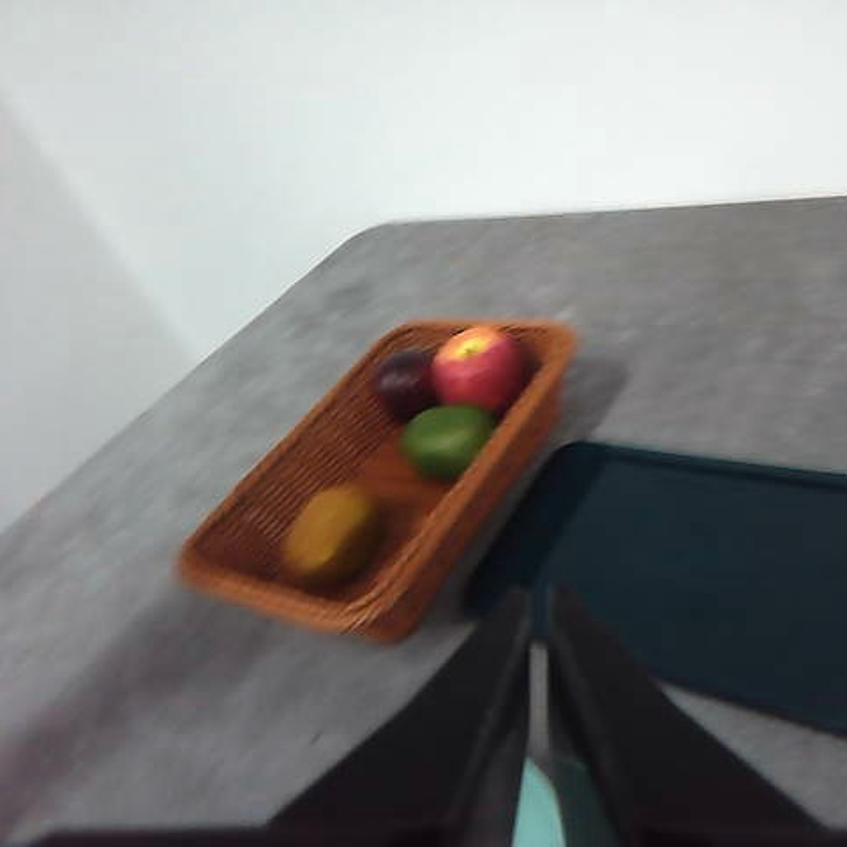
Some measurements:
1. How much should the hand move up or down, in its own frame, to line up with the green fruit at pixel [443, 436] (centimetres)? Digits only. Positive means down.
13.8
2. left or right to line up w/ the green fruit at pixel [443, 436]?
left
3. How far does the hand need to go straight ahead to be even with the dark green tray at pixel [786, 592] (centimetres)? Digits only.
26.9
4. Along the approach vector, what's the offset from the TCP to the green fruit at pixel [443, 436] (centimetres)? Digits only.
40.8
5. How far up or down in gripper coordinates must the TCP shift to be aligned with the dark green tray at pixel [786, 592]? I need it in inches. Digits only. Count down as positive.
6.8
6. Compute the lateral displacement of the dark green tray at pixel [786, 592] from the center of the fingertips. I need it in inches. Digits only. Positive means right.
5.4
